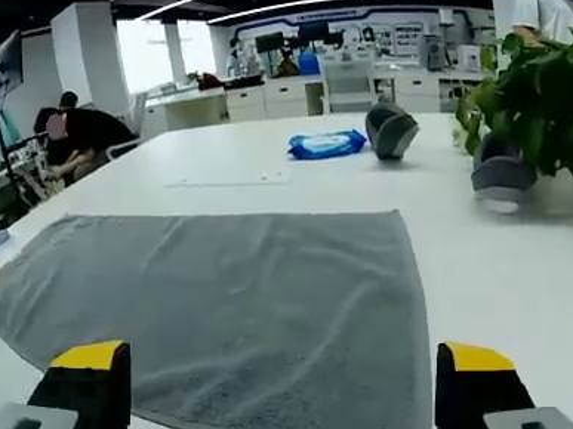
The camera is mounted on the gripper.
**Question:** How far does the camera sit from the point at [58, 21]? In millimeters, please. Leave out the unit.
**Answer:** 3163

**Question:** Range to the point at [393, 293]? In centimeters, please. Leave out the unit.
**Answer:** 30.4

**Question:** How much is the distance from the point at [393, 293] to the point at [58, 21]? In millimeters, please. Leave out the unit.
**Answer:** 5517

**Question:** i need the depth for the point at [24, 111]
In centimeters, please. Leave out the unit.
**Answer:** 331.7

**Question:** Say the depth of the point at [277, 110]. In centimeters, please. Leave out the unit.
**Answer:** 280.0

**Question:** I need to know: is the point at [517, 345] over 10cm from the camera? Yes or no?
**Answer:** Yes.

